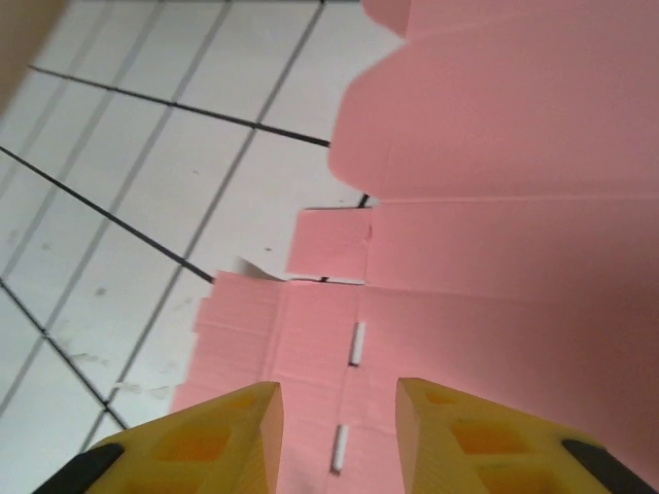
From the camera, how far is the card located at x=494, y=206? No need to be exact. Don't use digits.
Eighteen centimetres.
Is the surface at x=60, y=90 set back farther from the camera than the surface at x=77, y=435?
Yes.
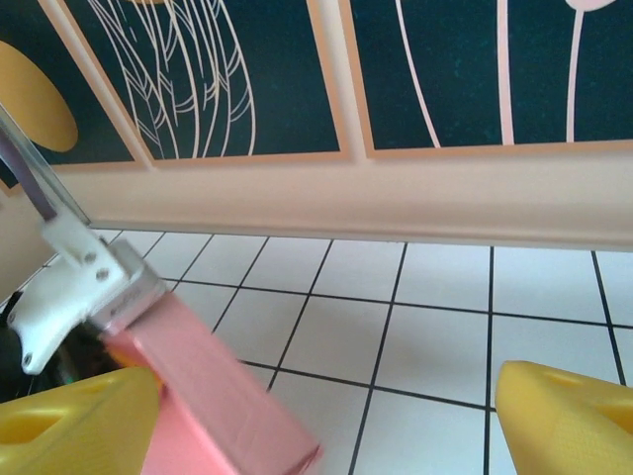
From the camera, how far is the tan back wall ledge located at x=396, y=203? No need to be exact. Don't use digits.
Fifty centimetres.
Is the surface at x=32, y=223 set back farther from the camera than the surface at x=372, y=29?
Yes.
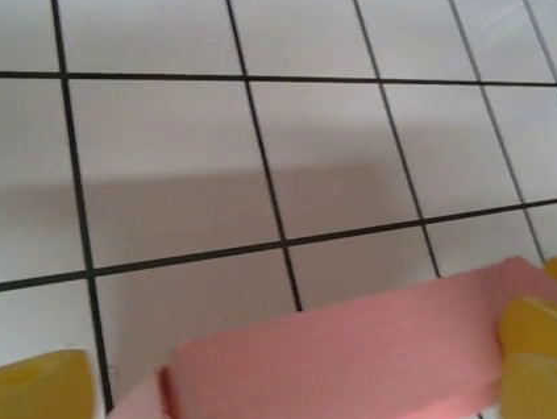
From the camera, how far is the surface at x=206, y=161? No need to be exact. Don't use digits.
Twenty-eight centimetres.
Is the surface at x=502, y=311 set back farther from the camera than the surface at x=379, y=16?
No.
